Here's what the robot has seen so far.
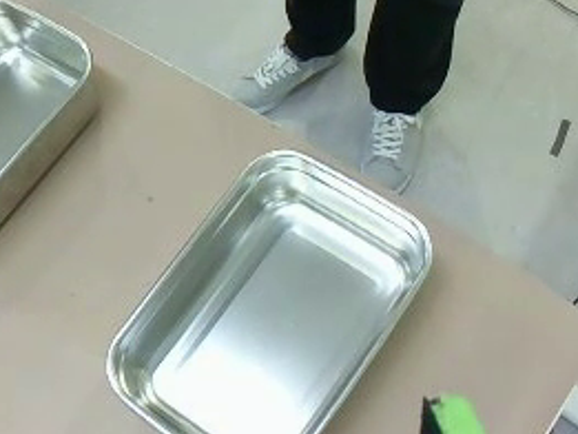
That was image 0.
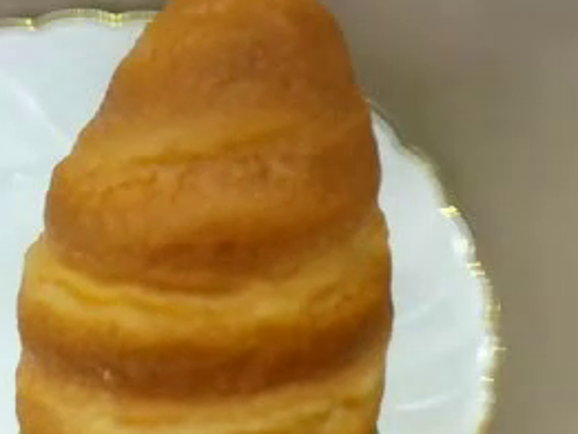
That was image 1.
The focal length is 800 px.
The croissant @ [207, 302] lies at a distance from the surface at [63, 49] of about 10 centimeters.
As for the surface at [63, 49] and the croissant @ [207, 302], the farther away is the surface at [63, 49].
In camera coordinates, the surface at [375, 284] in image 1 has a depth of 12 centimeters.
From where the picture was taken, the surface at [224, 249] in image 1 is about 11 centimeters away.
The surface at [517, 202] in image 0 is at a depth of 152 centimeters.
